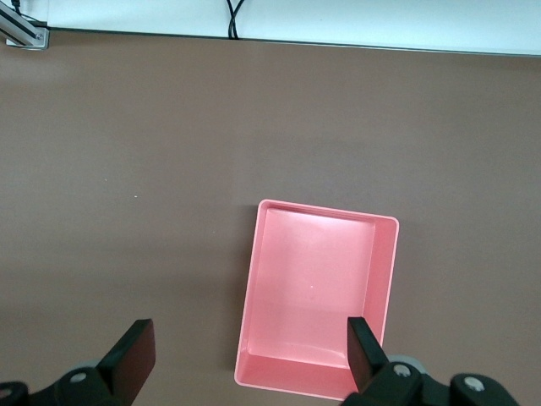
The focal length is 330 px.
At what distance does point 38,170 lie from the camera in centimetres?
66.7

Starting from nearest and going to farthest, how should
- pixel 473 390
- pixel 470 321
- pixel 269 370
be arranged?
pixel 473 390 → pixel 269 370 → pixel 470 321

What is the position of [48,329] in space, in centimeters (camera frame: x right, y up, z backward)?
(-45.8, -25.6, -66.3)

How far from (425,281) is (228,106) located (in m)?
0.524

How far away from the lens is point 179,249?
658 millimetres

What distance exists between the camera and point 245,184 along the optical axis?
65.6 cm

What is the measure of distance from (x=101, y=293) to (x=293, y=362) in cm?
41.2

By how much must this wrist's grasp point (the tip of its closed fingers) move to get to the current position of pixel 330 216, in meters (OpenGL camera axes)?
(0.125, 0.035, -0.484)

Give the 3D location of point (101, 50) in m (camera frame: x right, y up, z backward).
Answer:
(-0.353, 0.317, -0.668)

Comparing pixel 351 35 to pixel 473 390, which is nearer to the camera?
pixel 473 390

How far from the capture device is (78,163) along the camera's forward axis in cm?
66.6

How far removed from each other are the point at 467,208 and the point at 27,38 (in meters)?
0.939

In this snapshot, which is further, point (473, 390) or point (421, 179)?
point (421, 179)

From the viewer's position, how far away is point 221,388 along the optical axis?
0.652m

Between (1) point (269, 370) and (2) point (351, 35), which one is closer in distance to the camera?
(1) point (269, 370)

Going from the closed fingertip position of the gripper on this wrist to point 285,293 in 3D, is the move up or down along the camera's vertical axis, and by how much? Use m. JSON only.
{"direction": "down", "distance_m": 0.118}

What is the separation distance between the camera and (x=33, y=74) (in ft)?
2.200

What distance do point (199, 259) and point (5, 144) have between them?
46.8 cm

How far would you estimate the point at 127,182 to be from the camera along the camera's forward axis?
0.662m

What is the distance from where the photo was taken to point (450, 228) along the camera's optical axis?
2.113 ft

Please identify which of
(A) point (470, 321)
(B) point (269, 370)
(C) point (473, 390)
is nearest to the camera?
(C) point (473, 390)

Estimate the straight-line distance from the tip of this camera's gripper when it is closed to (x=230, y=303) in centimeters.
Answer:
51.4

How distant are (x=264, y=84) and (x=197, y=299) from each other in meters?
0.454

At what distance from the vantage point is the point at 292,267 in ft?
2.134

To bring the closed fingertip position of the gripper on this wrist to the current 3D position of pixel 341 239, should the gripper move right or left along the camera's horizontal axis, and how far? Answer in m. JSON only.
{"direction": "right", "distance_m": 0.146}

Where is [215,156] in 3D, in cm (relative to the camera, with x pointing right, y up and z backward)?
(-11.4, 9.5, -65.8)

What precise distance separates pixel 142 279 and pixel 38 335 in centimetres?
24.5
